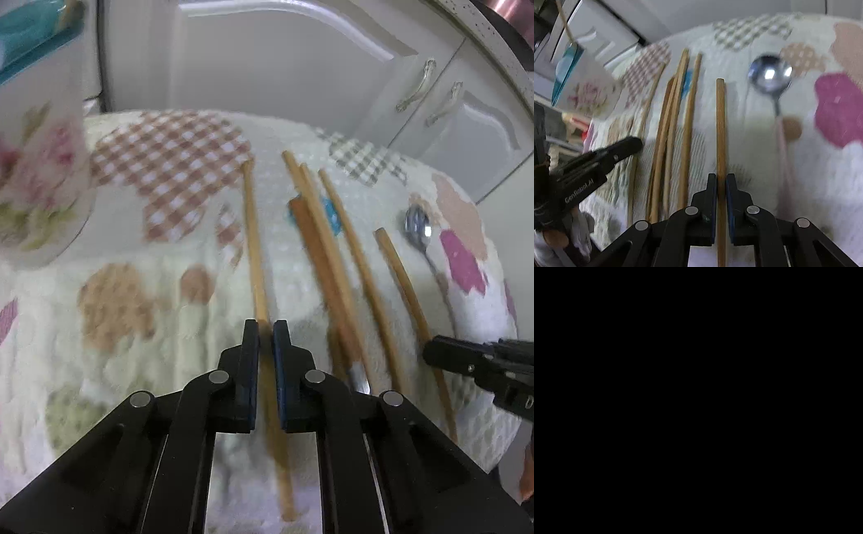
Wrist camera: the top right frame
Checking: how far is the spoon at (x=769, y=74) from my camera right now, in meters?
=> 0.128
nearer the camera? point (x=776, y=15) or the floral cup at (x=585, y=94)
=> point (x=776, y=15)
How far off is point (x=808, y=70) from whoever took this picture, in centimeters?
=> 11.9
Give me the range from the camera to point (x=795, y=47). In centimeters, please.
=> 13.1
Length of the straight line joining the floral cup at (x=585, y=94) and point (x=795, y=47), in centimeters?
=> 30.3
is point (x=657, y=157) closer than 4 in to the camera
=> No
